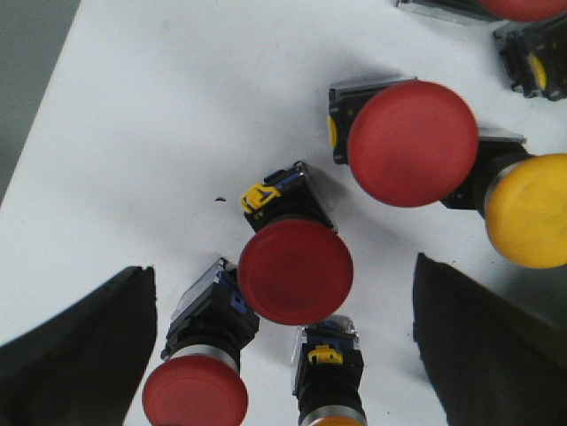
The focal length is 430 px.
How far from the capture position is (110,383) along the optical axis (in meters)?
0.09

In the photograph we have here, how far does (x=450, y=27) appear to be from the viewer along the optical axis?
0.19 meters

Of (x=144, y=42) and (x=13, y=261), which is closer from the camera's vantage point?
(x=144, y=42)

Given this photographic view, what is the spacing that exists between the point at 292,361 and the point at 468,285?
0.531 ft

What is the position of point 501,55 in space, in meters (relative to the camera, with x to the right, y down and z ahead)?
(0.095, -0.060, 0.192)

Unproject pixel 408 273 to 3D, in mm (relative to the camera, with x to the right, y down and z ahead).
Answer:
(65, 42, 228)

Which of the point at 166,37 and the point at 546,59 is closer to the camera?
the point at 546,59

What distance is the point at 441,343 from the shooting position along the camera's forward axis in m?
0.10

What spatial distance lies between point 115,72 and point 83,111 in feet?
0.08

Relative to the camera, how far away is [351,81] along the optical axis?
0.20 m

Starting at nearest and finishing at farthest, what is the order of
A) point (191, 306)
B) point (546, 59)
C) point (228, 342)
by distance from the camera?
point (546, 59), point (228, 342), point (191, 306)

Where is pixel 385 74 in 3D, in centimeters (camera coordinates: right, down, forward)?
(4.6, -5.4, 19.6)

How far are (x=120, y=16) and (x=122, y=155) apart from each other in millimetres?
61

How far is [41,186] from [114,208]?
36 mm

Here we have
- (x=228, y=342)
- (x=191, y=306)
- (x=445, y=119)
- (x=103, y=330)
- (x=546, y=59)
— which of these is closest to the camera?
(x=103, y=330)

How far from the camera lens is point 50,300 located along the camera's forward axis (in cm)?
23.2

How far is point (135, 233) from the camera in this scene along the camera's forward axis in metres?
0.22

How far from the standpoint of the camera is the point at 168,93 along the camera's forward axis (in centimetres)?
19.8

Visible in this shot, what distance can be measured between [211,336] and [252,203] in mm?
56

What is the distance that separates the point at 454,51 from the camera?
193 mm

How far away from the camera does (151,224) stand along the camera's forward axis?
0.715 ft
